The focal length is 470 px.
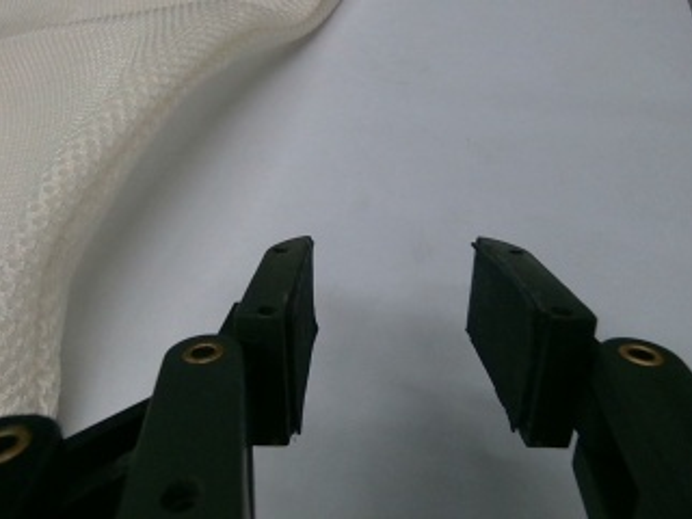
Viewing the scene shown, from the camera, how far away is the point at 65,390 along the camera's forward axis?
14.0cm

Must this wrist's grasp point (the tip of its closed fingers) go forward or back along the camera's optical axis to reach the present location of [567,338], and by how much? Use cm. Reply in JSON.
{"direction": "back", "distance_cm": 4.2}

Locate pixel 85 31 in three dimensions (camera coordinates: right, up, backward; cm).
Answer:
(-12.8, 11.2, -23.1)

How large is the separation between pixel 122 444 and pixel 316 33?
0.241 m

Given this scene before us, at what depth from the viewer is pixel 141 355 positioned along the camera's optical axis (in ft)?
0.472

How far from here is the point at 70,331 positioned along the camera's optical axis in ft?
0.502

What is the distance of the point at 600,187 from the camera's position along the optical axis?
163 mm

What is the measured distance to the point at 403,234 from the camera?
0.161 metres

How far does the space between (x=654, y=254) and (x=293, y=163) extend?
132 millimetres

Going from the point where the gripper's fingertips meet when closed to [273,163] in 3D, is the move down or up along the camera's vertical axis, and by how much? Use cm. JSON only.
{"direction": "up", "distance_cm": 4.6}

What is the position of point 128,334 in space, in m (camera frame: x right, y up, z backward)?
(-0.069, -0.024, -0.150)

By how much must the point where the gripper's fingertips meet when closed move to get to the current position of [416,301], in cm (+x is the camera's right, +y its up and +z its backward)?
(1.1, -0.6, -3.2)

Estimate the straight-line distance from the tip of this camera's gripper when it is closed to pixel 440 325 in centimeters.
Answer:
3.4

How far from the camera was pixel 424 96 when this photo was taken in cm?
20.9

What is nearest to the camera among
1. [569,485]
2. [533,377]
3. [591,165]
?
[533,377]

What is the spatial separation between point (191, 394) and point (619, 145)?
0.583 feet

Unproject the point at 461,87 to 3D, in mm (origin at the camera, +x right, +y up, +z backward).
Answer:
(52, 77, -209)

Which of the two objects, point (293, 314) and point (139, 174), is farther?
point (139, 174)

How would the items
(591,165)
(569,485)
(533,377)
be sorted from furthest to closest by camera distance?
(591,165) → (569,485) → (533,377)

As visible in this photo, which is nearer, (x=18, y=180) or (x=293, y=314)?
(x=293, y=314)

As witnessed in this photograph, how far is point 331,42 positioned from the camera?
0.249 metres

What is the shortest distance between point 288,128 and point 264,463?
0.140 metres

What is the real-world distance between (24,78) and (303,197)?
165mm

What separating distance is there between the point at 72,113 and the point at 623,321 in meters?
0.226

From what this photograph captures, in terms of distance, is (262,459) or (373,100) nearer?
(262,459)

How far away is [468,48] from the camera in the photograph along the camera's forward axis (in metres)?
0.229

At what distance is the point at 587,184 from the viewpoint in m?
0.165
